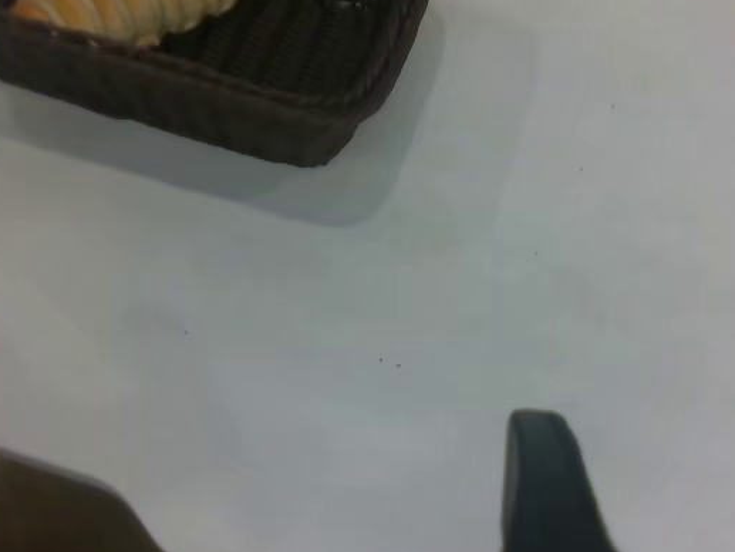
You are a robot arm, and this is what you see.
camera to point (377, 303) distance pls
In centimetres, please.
48.1 centimetres
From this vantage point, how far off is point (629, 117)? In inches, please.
21.8 inches
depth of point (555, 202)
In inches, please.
20.5 inches
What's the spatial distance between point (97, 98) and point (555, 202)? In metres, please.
0.278 metres
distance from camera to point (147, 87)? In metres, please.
0.458 metres
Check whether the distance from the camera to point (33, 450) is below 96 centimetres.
yes
